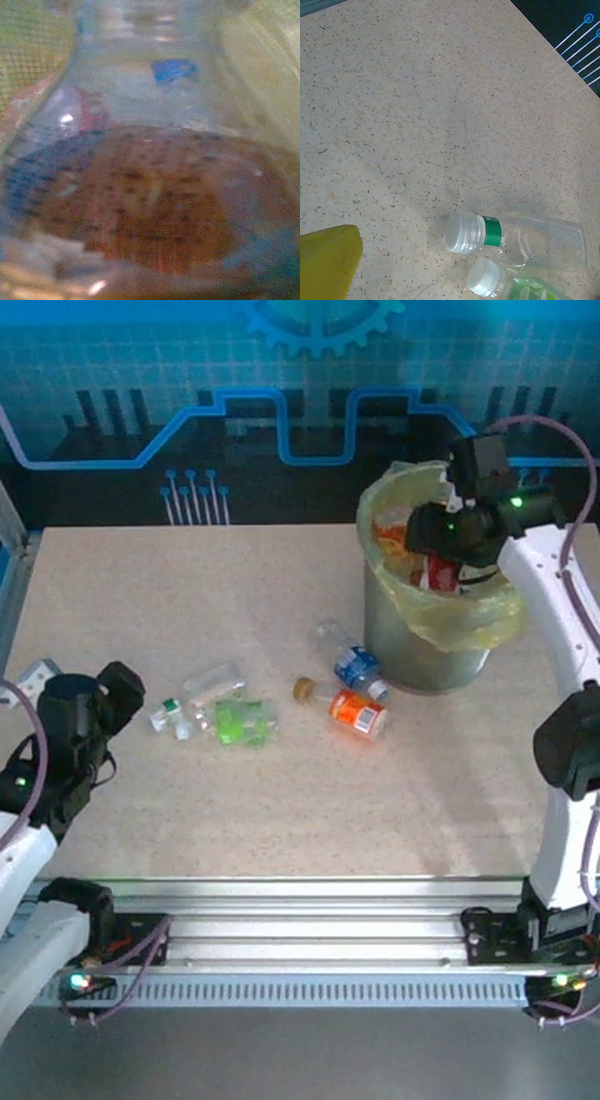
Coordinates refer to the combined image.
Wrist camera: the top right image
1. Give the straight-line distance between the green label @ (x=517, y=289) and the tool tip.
Roughly 19.9 cm.
